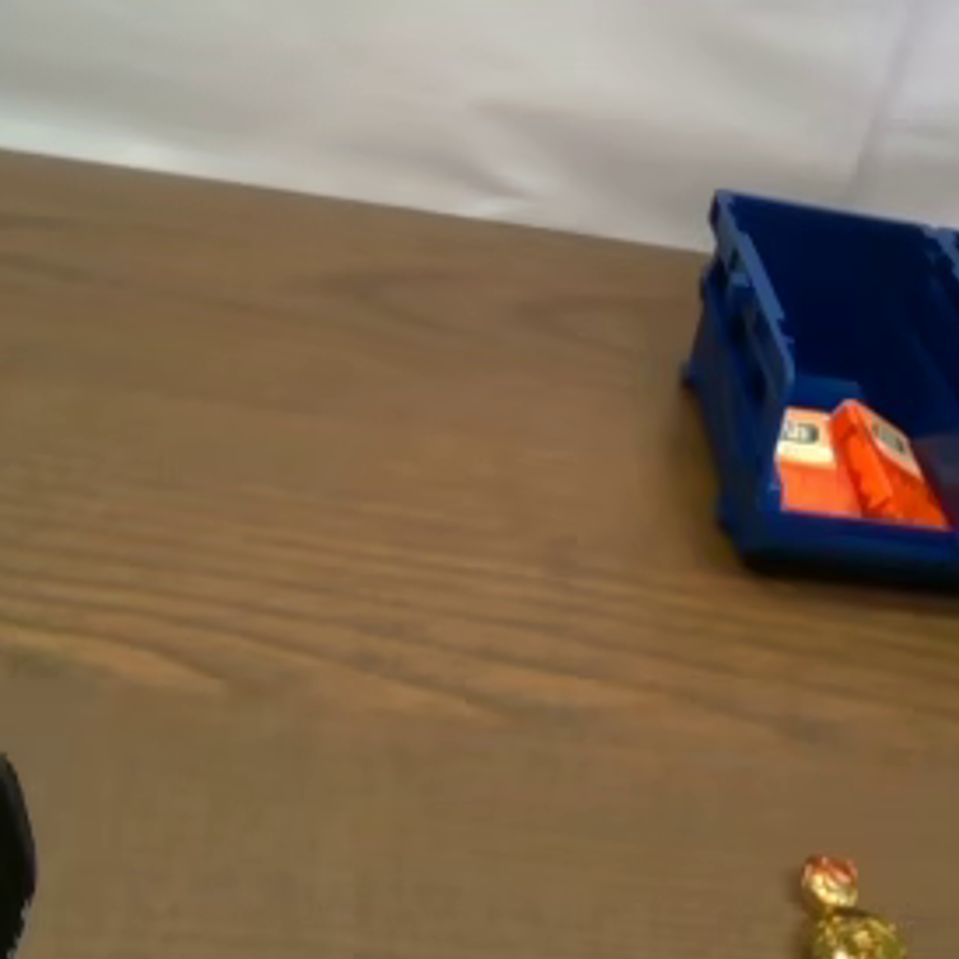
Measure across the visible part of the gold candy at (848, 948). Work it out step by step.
Physical span ≈ 2.3 cm
Edges: (808, 952), (902, 943)
Apparent span = √((902 − 808)² + (952 − 943)²) = 94 px
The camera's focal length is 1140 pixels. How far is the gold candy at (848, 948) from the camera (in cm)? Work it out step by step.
Distance = focal length × physical span / apparent span = 1140 × 2.3 / 94 = 27.9 cm
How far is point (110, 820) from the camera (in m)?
0.277
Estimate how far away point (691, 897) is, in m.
0.287
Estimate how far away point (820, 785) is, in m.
0.325
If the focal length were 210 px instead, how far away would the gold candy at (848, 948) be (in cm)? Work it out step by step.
Distance = focal length × physical span / apparent span = 210 × 2.3 / 94 = 5.1 cm
